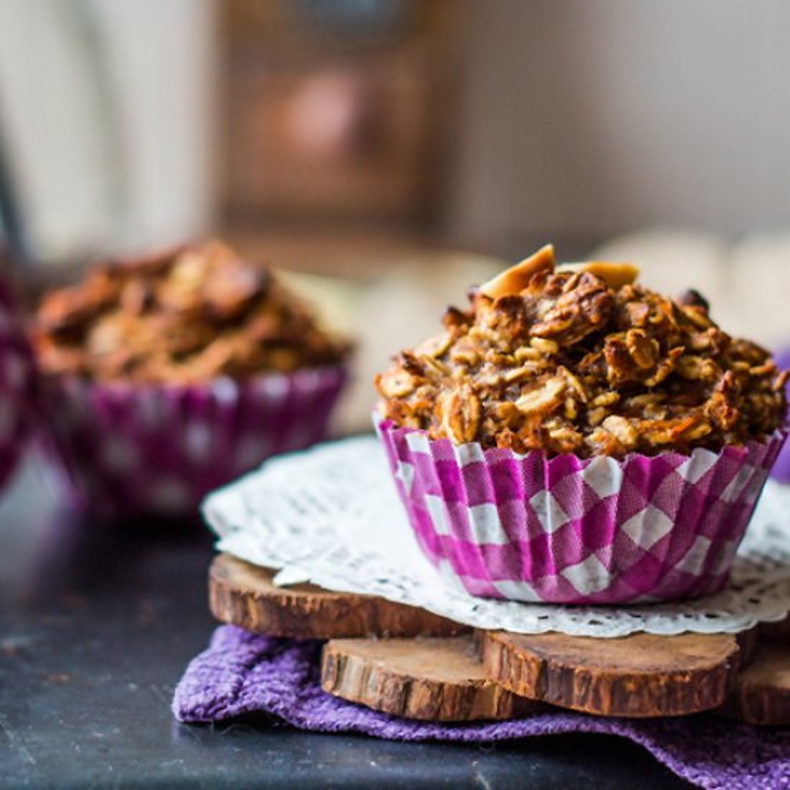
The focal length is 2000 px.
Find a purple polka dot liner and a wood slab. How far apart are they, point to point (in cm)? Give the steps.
Purple polka dot liner: pixel (180, 435), depth ≈ 44.1 cm
Wood slab: pixel (616, 670), depth ≈ 31.6 cm
Gap across the image ≈ 8.9 cm
Depth gap = 44.1 − 31.6 = 12.5 cm
Distance = √(gap across the image² + depth gap²) = √(8.9² + 12.5²) = 15.3 cm
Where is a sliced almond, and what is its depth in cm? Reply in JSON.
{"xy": [606, 272], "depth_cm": 34.8}
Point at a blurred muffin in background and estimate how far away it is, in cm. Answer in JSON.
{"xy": [178, 377], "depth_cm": 44.0}
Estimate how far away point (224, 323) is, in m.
0.447
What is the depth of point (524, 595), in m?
0.341
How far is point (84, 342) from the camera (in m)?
0.449
